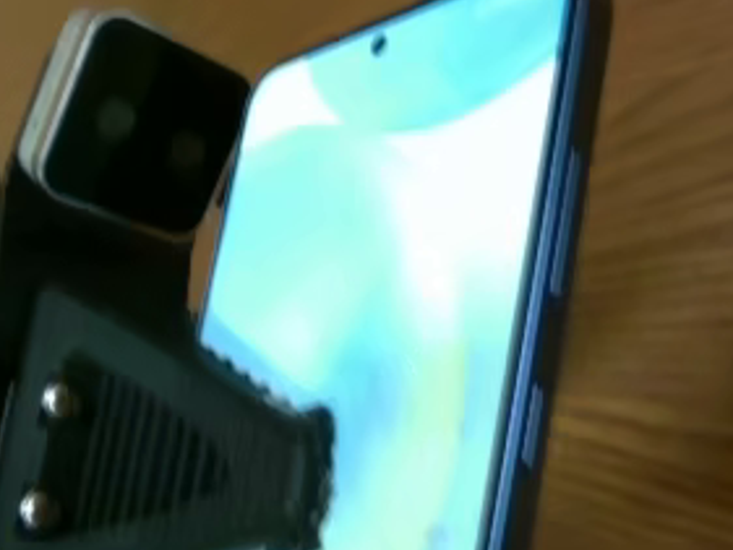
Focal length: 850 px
Could you tell me how far apart the spot at (220, 314) and the spot at (209, 194) really are (centimeters)? 5.3 centimeters
Determine whether the spot at (324, 478) is located at a distance greater than 30 centimeters from the camera. no
Could you estimate how far the spot at (209, 194) is from the camera (centimeters)? 19.4 centimeters
